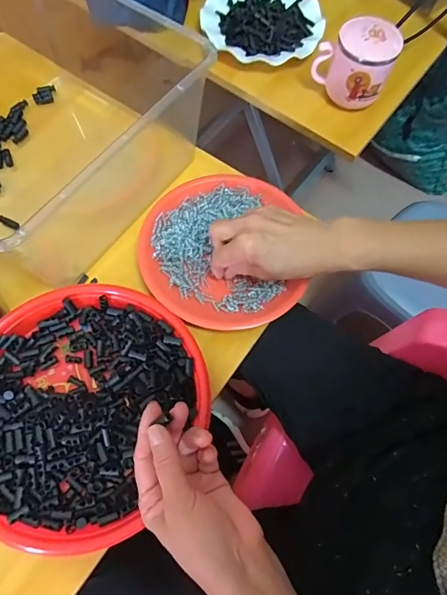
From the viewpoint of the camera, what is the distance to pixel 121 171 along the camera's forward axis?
0.48 metres

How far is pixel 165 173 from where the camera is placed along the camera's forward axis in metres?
0.50

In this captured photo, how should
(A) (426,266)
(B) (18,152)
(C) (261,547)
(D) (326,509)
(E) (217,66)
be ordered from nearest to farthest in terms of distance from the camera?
1. (C) (261,547)
2. (A) (426,266)
3. (D) (326,509)
4. (B) (18,152)
5. (E) (217,66)

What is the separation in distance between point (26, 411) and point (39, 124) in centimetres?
37.9

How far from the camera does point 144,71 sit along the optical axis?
574 mm

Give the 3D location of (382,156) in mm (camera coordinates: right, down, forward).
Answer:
(430, -381, 1050)

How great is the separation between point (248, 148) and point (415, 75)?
56.7cm

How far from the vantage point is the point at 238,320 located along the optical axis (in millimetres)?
411

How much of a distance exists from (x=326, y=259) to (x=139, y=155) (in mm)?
272

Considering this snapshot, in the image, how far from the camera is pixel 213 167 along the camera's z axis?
0.51 metres

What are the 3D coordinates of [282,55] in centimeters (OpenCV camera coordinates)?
(8.5, -34.8, 55.8)

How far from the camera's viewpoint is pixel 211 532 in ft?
0.88

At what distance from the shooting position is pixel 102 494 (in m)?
0.35

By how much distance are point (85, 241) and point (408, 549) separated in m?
0.43

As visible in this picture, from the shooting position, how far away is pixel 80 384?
1.297 ft

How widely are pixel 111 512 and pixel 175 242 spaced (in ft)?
0.91

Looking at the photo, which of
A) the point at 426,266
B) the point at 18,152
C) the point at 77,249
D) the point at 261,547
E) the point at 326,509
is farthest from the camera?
the point at 18,152

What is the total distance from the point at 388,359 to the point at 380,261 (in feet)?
0.61

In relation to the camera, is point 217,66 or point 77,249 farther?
point 217,66

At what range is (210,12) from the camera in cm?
59.1

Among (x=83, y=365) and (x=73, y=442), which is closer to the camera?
(x=73, y=442)

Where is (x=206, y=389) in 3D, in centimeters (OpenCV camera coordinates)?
(-1.7, 8.9, 37.8)

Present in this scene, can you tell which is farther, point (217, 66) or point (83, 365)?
point (217, 66)
